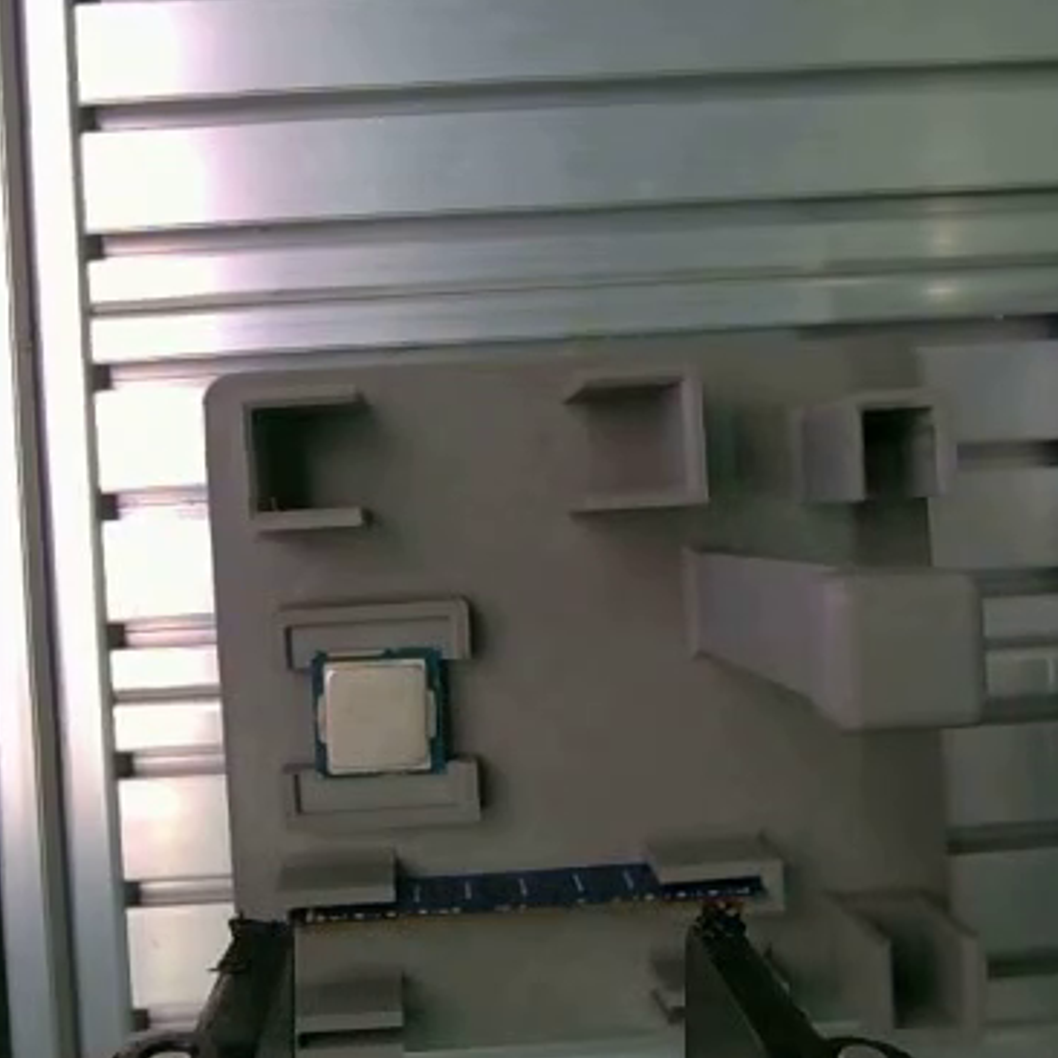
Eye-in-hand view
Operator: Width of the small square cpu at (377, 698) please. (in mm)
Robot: 36 mm
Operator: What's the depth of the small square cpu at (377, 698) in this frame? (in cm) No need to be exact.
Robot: 33 cm
